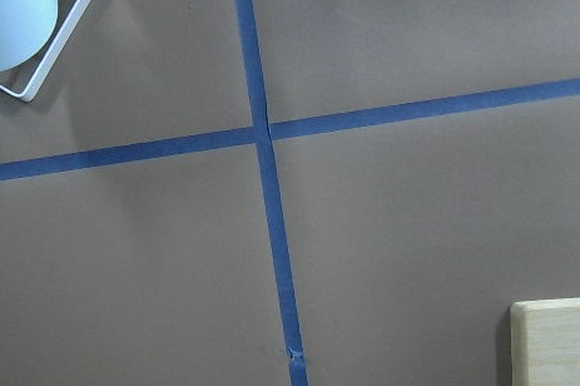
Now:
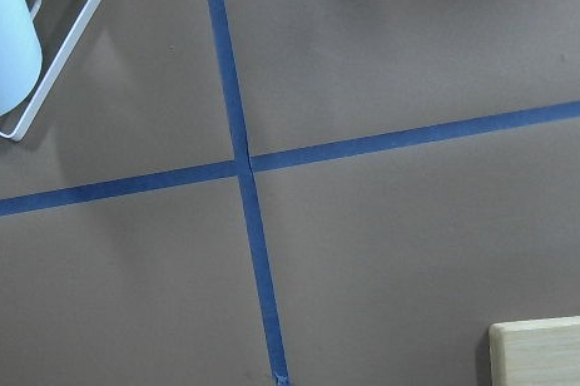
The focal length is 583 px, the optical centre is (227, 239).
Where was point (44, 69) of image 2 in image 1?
[58, 23]
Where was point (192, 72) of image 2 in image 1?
[211, 33]
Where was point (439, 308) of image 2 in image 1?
[459, 285]
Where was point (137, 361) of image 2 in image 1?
[147, 333]
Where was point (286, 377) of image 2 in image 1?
[300, 353]
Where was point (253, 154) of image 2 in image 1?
[272, 121]
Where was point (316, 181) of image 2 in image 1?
[337, 150]
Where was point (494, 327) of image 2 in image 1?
[516, 306]
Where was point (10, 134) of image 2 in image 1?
[20, 94]
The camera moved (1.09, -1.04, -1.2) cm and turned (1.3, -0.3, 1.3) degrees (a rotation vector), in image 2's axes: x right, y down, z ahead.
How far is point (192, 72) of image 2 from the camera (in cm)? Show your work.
In image 1: (211, 33)
Lens distortion: small
With the camera's turn undone = (211, 33) rotated by (-1.3, 0.3, -1.3) degrees = (210, 48)
Disparity in y = 48 − 72 = -24 px
Pixels from centre = 48 − 239 = -191 px
Depth = (focal length × move down − pixels from centre × move ahead) ÷ disparity = (583 × (-1.04) − (-191) × (-1.2)) ÷ (-24) = (-606.32 − 229.2) ÷ (-24) = -835.52 ÷ (-24) = 34.8 cm
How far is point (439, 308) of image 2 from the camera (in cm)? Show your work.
In image 1: (459, 285)
Lens distortion: small
With the camera's turn undone = (459, 285) rotated by (-1.3, 0.3, -1.3) degrees = (464, 293)
Disparity in x = 464 − 439 = 25 px
Pixels from centre = 464 − 227 = 237 px
Depth = (focal length × move right − pixels from centre × move ahead) ÷ disparity = (583 × 1.09 − 237 × (-1.2)) ÷ 25 = (635.47 − (-284.4)) ÷ 25 = 919.87 ÷ 25 = 36.8 cm
